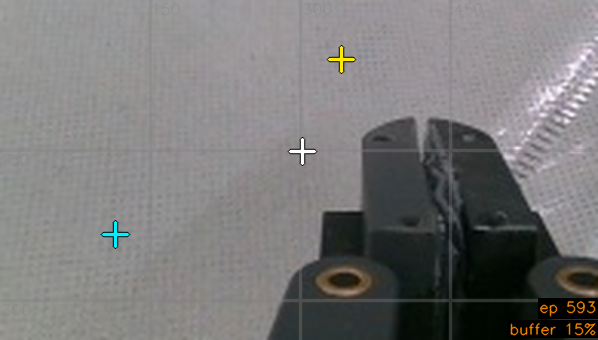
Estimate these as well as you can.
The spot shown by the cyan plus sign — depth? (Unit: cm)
13.3
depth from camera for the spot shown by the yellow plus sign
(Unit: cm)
15.5
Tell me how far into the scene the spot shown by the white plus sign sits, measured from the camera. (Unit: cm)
14.2
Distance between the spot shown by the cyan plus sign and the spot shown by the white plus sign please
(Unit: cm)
4.1
